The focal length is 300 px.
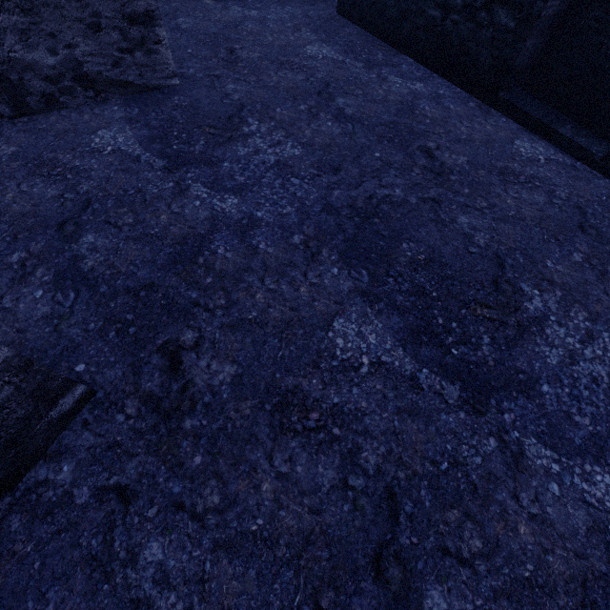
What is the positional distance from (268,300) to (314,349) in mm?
519

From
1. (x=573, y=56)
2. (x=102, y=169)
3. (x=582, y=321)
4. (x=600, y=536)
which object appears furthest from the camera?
(x=573, y=56)

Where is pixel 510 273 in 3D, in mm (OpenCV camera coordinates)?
(1735, -270, 2576)

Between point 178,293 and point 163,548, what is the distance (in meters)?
1.55

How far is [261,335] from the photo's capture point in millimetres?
2176

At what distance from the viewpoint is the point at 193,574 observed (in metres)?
1.50

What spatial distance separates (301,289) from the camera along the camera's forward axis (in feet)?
7.84

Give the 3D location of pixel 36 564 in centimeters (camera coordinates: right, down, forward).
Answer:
(-131, 127, 149)

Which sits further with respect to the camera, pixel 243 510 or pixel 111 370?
pixel 111 370

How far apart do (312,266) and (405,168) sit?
5.52 feet

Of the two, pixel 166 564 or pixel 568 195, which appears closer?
pixel 166 564

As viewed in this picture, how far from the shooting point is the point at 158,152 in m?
3.17

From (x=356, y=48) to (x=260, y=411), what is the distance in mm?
5506

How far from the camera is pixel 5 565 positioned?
149 cm

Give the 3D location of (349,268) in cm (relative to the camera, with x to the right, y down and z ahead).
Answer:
(37, -30, 252)

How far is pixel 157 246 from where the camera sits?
2.54 meters

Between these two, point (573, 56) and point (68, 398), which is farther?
point (573, 56)

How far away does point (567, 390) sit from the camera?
2.08 metres

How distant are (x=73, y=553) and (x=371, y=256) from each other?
2610 millimetres

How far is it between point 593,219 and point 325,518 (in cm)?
360

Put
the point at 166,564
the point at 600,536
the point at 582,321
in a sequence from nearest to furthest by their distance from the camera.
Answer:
the point at 166,564 < the point at 600,536 < the point at 582,321

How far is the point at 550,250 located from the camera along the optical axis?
108 inches

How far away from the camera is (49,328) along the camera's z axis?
2.12m
